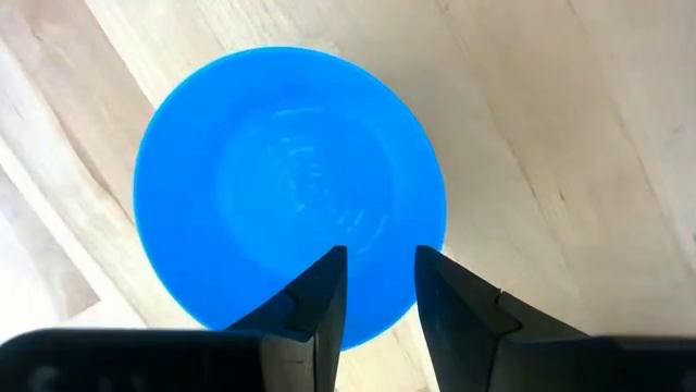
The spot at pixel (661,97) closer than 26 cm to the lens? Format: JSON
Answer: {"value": true}
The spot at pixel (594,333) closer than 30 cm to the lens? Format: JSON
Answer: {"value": true}
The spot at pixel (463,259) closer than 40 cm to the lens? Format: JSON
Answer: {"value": true}
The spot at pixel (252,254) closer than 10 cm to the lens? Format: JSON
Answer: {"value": false}
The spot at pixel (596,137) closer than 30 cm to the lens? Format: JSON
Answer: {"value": true}
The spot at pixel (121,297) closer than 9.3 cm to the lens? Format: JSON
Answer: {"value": false}
